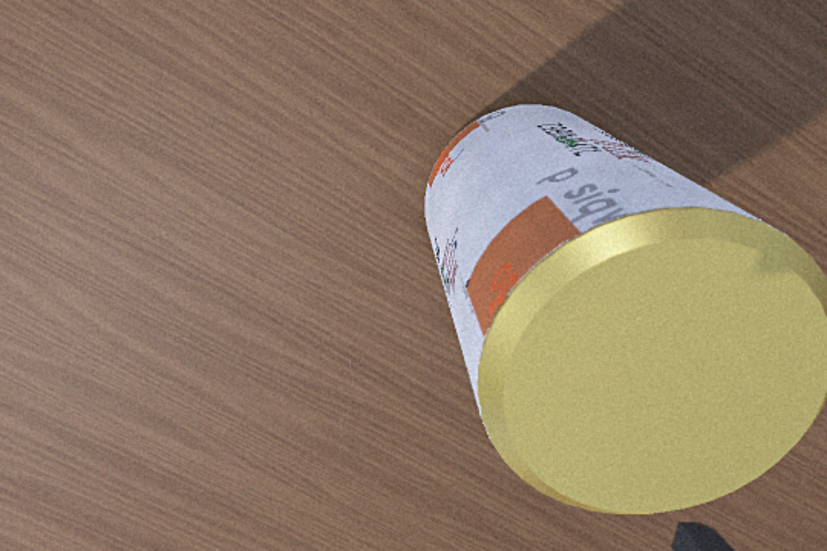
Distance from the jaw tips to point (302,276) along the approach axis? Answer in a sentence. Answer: Along the gripper's pointing direction, point (302,276) lies ahead of the fingertips by 6.5 inches.
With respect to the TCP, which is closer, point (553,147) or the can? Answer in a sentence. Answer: The jaws are nearer to one of point (553,147) and the can, namely the can.
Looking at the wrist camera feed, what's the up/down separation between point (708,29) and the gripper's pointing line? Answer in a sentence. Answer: The up/down offset of point (708,29) from the tool axis, in the end effector's frame, is 2.1 inches up.
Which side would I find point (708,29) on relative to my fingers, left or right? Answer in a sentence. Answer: Horizontally, point (708,29) is offset from the gripper to the right.
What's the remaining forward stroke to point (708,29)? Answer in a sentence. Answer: The remaining forward travel before the fingers are even with point (708,29) is 6.2 inches.
